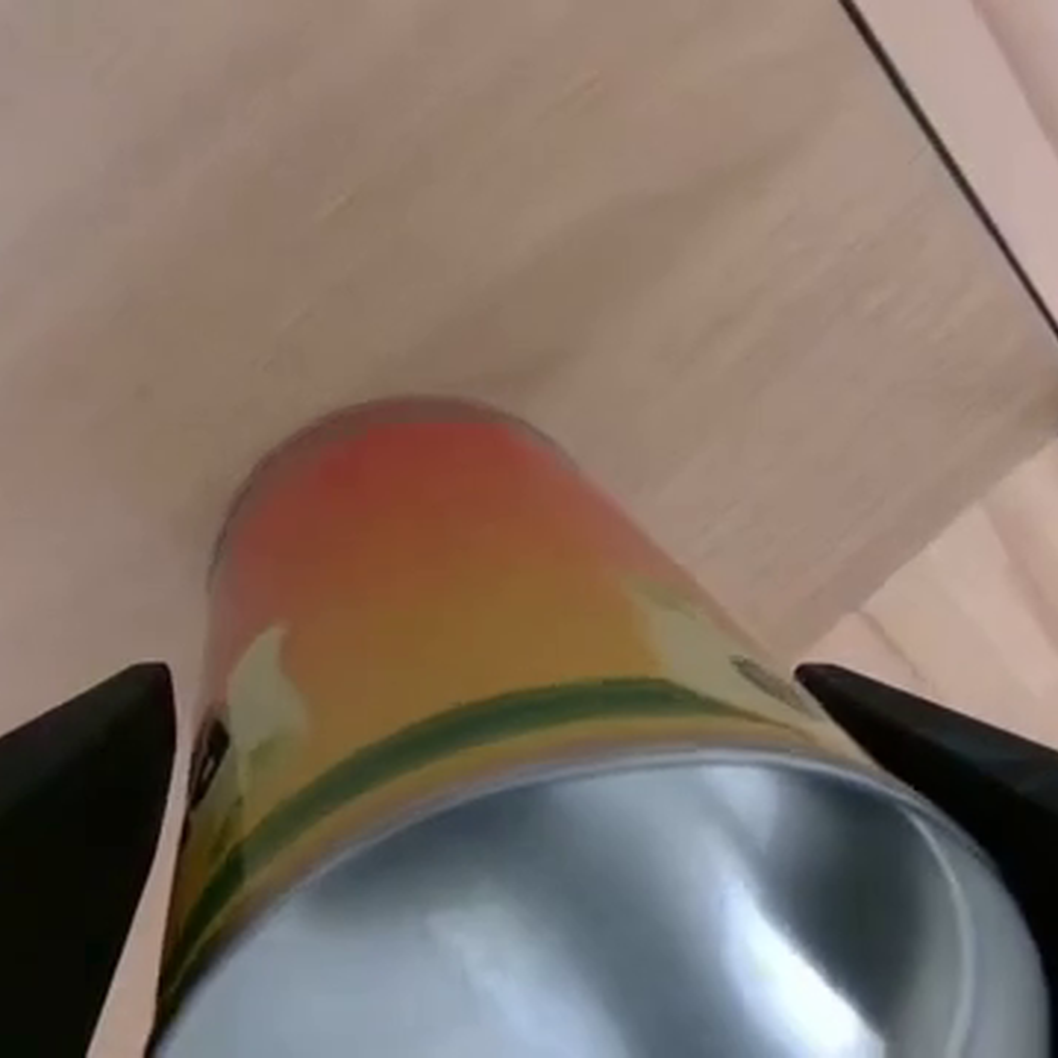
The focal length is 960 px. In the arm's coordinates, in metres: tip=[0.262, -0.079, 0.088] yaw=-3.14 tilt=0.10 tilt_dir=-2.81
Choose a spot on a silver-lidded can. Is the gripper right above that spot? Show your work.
Silver-lidded can: pixel (553, 847)
Where the gripper would land: (501, 699)
Gap right in the picture ≈ -0.003 m
Gap up in the picture ≈ 0.007 m, after correcting for the viewing angle (in raw pixels, the point is below the landing spot)
Picture right, in the arm's axes = (cos(yaw), sin(yaw)) = (cos(-3.14), sin(-3.14)) = (-1.000, -0.002)
Picture up, in the arm's axes = (-sin(yaw), cos(yaw)) = (0.002, -1.000)
Move = gap right · picture right + gap up · picture up = -0.003 · (-1.000, -0.002) + 0.007 · (0.002, -1.000) = (0.003, -0.007) m
New position = tip + move = (0.262, -0.079) + (0.003, -0.007) = (0.265, -0.086) m
Length of the move = √(0.003² + (-0.007)²) = 0.008 m
Lined up (within 0.02 m)? 0.008 < 0.02, so yes
